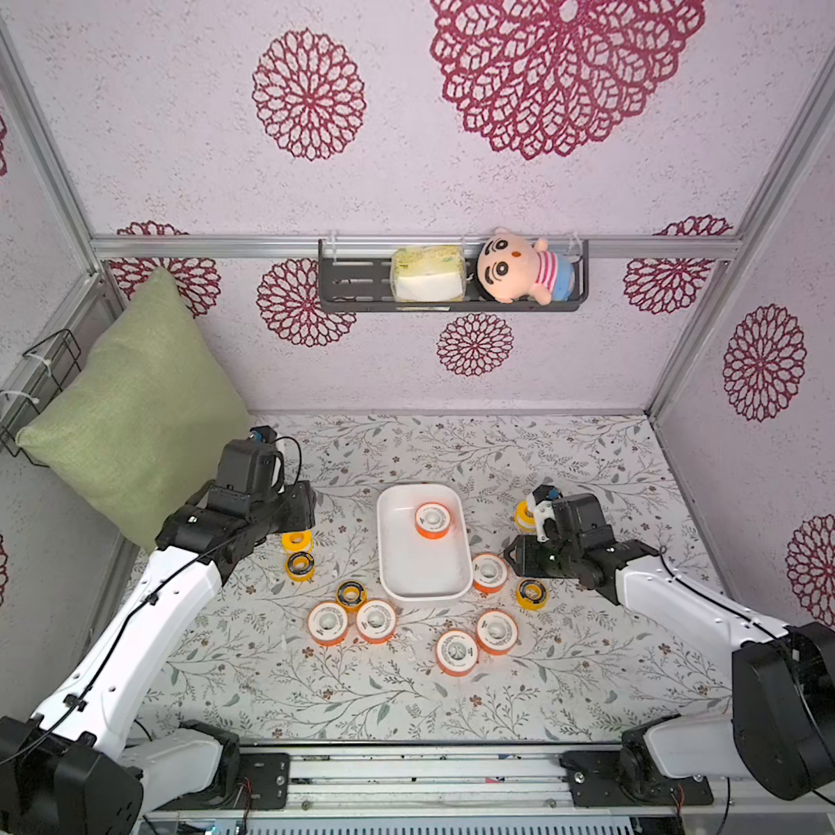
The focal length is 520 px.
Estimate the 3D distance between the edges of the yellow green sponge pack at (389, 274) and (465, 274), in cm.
13.6
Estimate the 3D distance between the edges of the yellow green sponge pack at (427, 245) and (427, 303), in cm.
10.1
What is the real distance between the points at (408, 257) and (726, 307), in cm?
64.5
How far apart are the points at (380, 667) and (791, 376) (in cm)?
84.5
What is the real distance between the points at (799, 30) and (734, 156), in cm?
16.3
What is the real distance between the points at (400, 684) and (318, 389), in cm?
68.7
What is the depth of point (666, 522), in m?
1.049
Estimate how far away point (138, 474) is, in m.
0.799
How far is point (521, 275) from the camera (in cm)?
86.4
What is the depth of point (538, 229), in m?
0.955
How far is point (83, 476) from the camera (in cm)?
74.9
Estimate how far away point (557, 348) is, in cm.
116.8
